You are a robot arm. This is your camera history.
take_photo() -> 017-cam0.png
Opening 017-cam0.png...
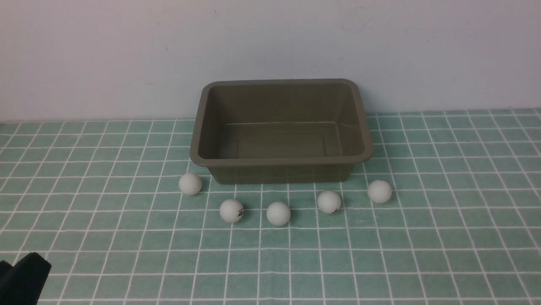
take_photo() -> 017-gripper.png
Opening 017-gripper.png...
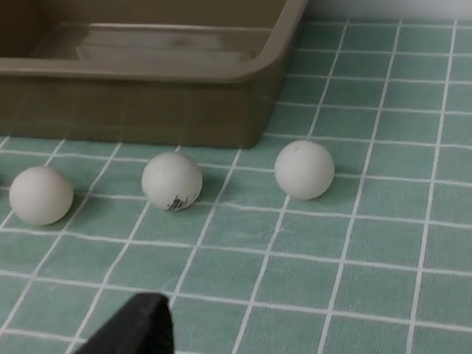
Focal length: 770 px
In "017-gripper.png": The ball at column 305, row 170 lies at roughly 50.0 cm from the camera.
